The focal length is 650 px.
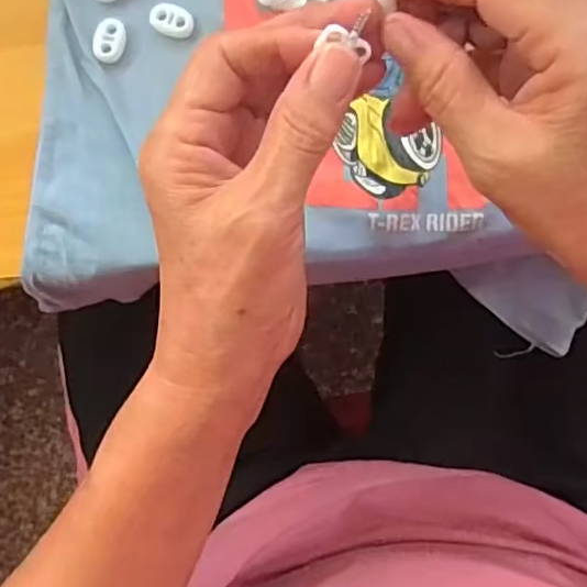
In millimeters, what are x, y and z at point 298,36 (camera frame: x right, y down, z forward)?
(2, -87, 214)

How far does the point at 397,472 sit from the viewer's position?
404 mm

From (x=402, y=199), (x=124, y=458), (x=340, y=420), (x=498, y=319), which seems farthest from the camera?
(x=340, y=420)

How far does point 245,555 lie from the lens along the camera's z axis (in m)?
0.371

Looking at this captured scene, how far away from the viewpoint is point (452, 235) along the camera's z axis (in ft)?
1.053

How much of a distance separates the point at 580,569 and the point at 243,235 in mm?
252

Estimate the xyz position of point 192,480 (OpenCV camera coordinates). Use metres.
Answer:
(-0.039, 0.071, 0.258)

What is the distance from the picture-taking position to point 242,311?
21.7 cm

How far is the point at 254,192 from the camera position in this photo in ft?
0.676

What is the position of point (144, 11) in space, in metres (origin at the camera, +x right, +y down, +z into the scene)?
(-0.077, -0.145, 0.321)

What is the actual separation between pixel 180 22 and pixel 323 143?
0.503 ft

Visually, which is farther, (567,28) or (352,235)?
(352,235)

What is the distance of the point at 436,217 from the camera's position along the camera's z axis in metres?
0.319

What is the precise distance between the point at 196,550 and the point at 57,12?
0.266 metres

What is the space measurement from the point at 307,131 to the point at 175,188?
0.048 meters

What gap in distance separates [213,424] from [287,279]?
0.062 meters

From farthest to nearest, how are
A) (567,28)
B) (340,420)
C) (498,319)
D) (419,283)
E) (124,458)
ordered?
(340,420) → (419,283) → (498,319) → (124,458) → (567,28)

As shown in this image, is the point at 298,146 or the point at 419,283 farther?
the point at 419,283

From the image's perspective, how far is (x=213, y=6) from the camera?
1.054 feet

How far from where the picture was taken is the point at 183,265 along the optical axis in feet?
0.725

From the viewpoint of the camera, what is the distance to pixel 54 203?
31.8 centimetres
